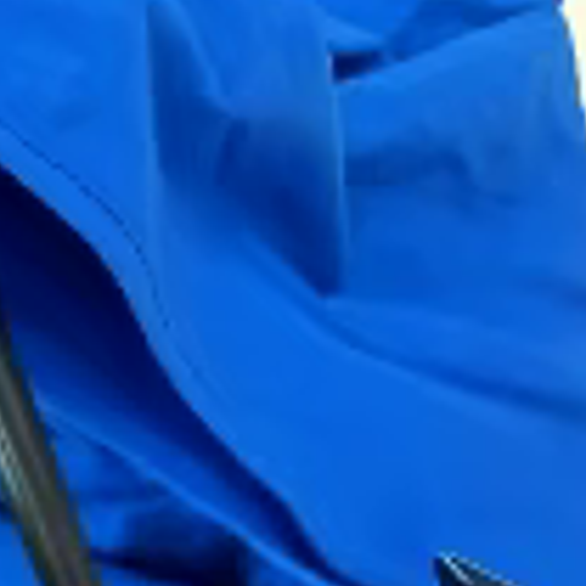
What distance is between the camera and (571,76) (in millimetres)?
437

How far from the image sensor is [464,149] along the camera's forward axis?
0.410 m

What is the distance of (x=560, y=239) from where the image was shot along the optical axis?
1.382ft

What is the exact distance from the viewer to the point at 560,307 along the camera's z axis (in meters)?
0.410

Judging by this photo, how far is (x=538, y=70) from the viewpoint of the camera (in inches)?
16.91

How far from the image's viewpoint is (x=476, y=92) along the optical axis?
0.414m

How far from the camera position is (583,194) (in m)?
0.430
